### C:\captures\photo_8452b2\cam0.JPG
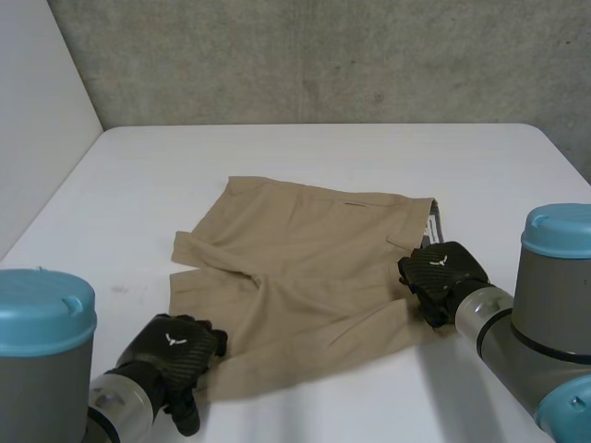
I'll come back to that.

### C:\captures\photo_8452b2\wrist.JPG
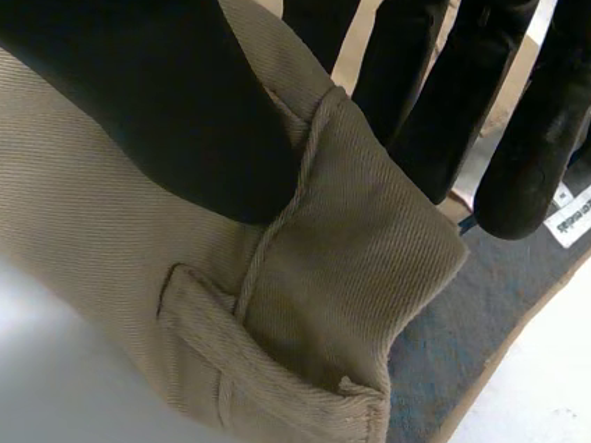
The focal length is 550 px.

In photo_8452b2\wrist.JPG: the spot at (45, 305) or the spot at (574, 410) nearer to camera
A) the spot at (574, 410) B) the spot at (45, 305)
B)
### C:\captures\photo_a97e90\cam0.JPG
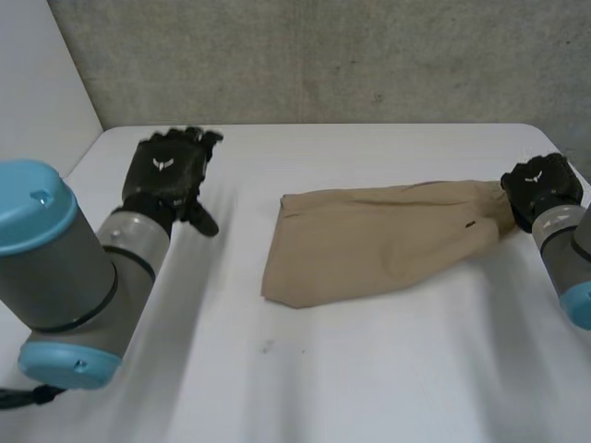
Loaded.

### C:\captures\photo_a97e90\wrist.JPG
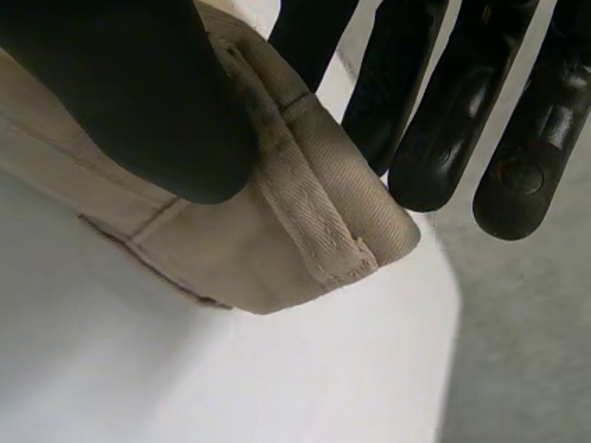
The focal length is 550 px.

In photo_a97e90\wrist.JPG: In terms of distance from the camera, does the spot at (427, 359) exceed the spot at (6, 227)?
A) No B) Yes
B)
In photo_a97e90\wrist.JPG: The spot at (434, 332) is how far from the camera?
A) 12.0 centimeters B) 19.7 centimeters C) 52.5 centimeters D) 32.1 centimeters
C)
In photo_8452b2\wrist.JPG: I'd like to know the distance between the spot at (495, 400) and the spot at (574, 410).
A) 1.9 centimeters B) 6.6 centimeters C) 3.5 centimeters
C)
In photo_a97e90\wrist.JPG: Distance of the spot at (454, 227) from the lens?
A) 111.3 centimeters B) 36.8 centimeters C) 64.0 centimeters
C)
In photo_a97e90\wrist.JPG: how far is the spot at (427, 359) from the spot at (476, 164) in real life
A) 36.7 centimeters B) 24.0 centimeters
B)
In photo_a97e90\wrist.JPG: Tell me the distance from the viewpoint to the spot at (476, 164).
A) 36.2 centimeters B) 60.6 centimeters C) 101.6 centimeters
B)
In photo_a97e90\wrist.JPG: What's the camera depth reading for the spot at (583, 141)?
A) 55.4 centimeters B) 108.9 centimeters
A)
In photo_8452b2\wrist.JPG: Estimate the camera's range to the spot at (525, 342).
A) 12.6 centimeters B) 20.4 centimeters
B)
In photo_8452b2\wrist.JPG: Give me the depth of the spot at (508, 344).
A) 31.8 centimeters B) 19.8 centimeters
B)
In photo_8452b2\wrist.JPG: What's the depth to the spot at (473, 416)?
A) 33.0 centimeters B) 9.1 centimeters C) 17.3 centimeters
C)
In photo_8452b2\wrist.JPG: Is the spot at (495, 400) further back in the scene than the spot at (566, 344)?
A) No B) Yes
A)
